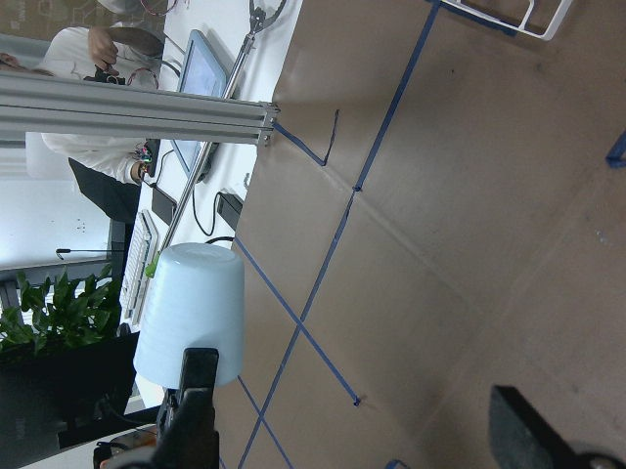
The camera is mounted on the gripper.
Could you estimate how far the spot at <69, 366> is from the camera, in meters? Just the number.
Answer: 1.033
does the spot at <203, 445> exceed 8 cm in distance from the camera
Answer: Yes.
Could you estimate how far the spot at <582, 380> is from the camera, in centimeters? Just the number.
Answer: 40.1
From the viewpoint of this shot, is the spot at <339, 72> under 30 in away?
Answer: Yes.
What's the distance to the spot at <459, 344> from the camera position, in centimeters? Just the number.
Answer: 49.7
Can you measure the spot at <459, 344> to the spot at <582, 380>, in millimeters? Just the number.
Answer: 125
